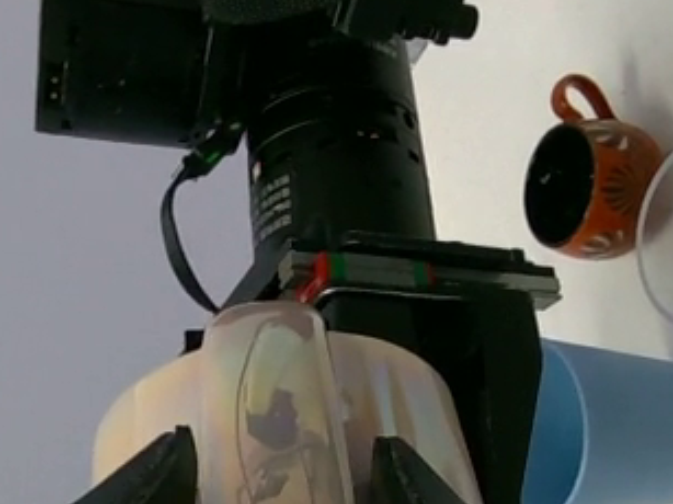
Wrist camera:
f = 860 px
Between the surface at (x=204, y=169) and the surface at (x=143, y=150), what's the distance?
0.484 metres
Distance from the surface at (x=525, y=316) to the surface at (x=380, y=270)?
0.040 metres
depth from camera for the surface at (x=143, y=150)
0.750 metres
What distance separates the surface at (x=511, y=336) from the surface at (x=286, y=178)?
0.083 metres
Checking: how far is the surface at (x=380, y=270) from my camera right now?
0.211 metres
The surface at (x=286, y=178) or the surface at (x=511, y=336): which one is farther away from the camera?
the surface at (x=286, y=178)
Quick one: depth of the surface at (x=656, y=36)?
0.537 metres
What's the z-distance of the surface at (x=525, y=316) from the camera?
0.220 metres
